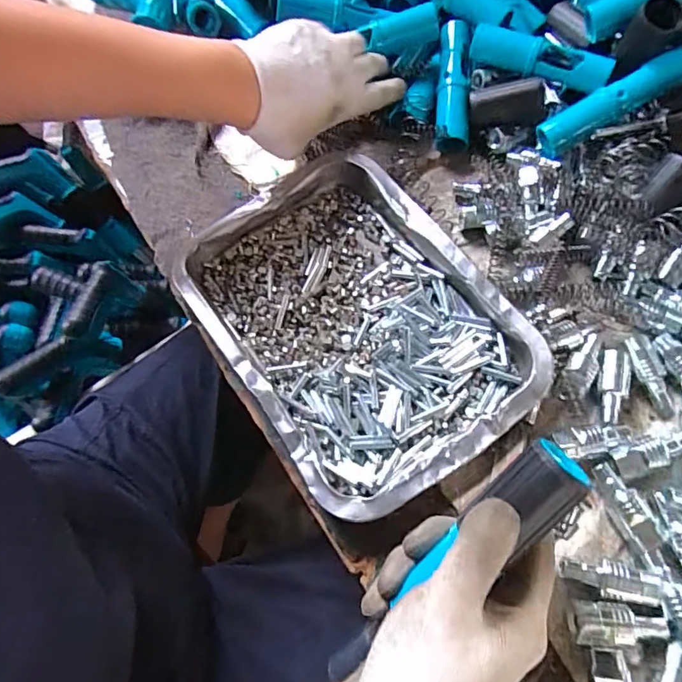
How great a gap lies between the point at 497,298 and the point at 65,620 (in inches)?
12.12

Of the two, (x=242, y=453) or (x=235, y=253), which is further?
(x=242, y=453)

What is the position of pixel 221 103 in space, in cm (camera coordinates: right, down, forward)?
(-8.2, -16.6, 34.8)

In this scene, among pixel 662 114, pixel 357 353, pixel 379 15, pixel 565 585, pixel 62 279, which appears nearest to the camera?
pixel 565 585

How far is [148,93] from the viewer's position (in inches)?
13.10

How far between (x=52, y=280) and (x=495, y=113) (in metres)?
0.604

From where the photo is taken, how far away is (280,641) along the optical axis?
39.0 centimetres

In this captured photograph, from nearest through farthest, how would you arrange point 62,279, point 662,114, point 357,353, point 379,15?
point 357,353, point 662,114, point 379,15, point 62,279

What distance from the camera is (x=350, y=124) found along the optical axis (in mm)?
442

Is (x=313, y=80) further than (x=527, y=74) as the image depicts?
No

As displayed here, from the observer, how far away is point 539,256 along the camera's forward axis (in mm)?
374

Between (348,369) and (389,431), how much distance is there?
52 millimetres

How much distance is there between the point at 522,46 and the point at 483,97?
0.176ft

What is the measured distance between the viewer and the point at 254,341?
374 millimetres

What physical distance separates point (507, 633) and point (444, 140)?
0.383 m

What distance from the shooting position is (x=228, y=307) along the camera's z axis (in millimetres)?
389

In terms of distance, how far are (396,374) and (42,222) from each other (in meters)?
0.660

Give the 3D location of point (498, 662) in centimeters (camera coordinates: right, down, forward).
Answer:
(7.0, 14.2, 21.9)

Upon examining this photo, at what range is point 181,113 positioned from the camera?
13.85 inches

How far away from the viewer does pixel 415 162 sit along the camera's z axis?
447 mm

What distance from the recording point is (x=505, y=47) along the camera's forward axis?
43.2cm

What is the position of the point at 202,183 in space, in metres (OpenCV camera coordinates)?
(-0.128, -0.147, 0.466)

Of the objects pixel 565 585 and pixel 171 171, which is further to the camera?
pixel 171 171
